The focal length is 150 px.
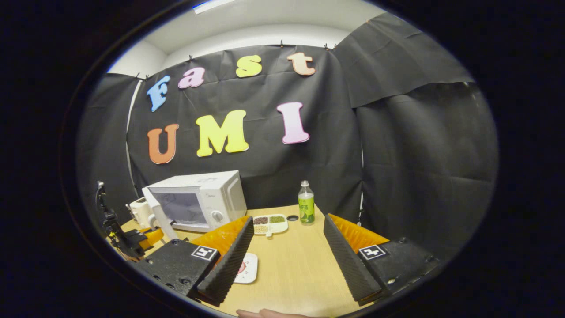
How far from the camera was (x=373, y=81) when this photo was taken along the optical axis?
544mm

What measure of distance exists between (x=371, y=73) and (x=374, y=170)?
25.65 inches

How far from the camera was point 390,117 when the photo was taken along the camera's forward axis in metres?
0.520

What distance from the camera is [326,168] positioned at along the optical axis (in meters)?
0.839

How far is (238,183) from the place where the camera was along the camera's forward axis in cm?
65.6

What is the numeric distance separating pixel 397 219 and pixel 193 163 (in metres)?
1.265

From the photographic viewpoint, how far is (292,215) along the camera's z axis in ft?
2.069

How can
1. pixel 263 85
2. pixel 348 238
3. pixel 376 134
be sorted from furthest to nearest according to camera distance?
pixel 263 85, pixel 376 134, pixel 348 238

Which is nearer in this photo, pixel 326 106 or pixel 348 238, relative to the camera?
pixel 348 238

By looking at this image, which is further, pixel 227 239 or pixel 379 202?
pixel 379 202

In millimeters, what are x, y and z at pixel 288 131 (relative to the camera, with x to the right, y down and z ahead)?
(28, -203, 806)

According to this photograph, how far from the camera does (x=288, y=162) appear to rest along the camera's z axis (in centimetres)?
82.1

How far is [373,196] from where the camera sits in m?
0.721

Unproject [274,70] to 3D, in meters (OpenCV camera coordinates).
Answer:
(-0.066, -0.706, 0.778)

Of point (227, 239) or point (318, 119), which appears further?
point (318, 119)

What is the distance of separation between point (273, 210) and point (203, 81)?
1078mm

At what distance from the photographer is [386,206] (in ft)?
1.974

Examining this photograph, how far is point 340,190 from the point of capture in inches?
33.66

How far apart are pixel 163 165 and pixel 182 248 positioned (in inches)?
39.88

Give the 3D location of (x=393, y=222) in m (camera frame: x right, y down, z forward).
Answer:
(0.598, 0.375, 0.534)

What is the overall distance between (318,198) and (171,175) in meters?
1.004

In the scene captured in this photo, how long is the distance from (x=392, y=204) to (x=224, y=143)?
3.416ft

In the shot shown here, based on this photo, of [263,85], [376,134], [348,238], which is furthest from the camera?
[263,85]
